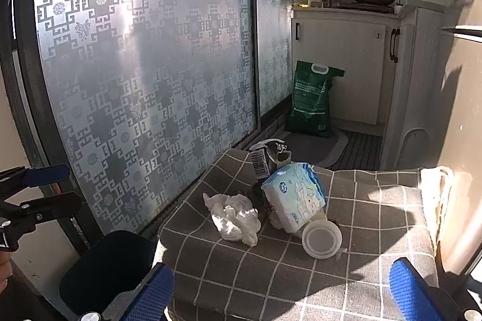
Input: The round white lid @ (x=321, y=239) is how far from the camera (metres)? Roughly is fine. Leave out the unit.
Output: 0.26
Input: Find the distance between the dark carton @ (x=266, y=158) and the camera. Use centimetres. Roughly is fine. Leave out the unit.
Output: 28
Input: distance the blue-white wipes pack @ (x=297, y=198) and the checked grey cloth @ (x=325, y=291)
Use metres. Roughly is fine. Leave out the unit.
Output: 0.10
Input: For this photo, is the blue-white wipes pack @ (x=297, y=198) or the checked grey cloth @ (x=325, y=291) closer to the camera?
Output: checked grey cloth
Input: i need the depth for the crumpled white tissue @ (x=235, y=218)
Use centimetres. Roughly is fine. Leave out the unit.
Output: 27
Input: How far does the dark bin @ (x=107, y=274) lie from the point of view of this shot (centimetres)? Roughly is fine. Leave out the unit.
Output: 49
